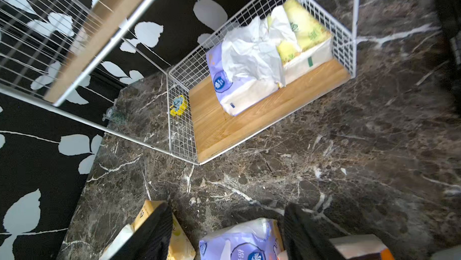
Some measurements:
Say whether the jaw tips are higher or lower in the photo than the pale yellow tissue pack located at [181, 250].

Higher.

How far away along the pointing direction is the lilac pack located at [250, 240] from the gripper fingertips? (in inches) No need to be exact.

2in.

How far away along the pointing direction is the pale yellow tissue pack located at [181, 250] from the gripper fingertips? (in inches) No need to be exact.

3in.

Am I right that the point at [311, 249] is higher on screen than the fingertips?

No.

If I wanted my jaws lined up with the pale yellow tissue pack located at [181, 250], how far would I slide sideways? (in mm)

71mm to the left.

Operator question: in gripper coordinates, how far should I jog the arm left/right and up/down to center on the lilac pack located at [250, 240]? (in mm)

30mm to the right, 134mm down.

